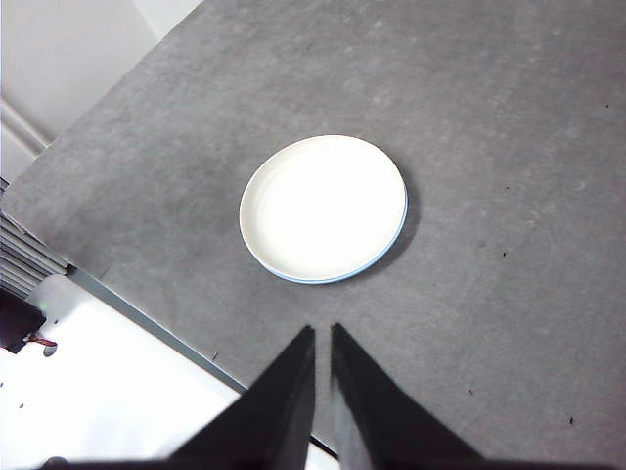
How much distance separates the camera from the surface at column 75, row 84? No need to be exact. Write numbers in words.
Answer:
One hundred thirty-nine centimetres
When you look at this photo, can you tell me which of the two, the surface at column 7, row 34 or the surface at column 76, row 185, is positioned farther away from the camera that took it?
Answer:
The surface at column 7, row 34
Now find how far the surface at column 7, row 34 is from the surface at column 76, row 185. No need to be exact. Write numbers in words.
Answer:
Eighty-one centimetres
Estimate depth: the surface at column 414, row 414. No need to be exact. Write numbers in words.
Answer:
Eight centimetres
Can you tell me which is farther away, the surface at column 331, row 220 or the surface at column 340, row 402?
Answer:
The surface at column 331, row 220
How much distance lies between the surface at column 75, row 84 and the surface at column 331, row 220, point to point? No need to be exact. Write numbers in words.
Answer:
One hundred twenty-four centimetres
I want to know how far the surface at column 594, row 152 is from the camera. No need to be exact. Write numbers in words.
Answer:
Fifty centimetres
